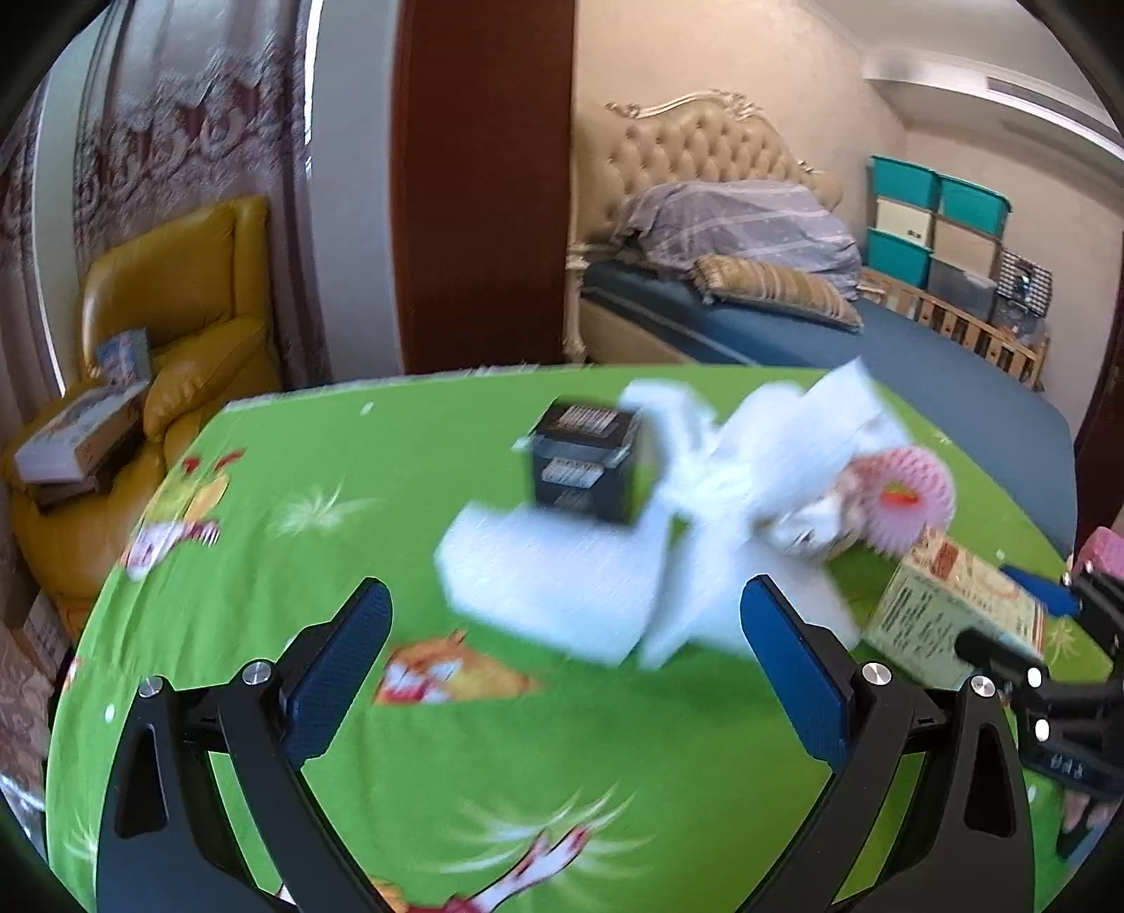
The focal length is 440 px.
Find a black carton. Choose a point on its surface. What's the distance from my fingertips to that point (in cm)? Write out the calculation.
Where the fingertips would meet: pixel (565, 577), depth ≈ 13.1 cm
Black carton: pixel (583, 445), depth ≈ 16.5 cm
Forward = object depth - fingertip depth = 16.5 - 13.1 = 3.4 cm
Right of the fingertips ≈ 0.7 cm
Down from the fingertips ≈ -4.2 cm
Straight-line distance = √(forward² + right² + down²) = √(3.4² + 0.7² + (-4.2)²) = 5.4 cm
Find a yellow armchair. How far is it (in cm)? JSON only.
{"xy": [212, 303], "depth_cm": 94.0}
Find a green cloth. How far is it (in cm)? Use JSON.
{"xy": [693, 781], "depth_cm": 13.1}
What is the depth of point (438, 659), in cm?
17.6
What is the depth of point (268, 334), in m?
1.07
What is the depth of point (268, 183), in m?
1.01
